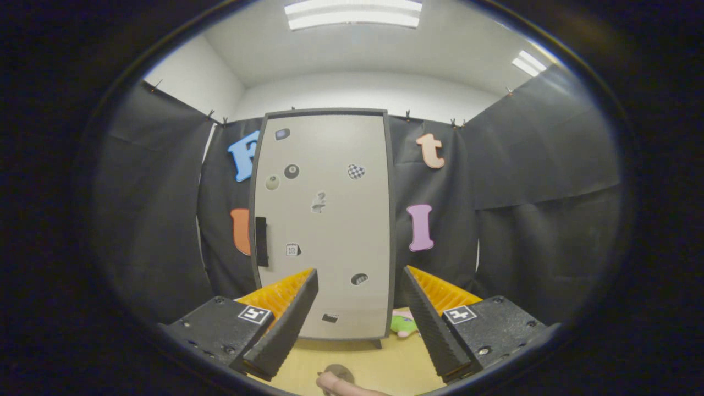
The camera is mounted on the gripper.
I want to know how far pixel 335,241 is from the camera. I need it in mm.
448 millimetres
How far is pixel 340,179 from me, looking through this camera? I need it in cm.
46.6 centimetres
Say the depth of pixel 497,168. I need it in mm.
696 millimetres
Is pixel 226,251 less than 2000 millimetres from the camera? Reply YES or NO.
YES
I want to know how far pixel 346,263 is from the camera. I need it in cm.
44.2 centimetres
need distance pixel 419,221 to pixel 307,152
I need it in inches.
30.0 inches
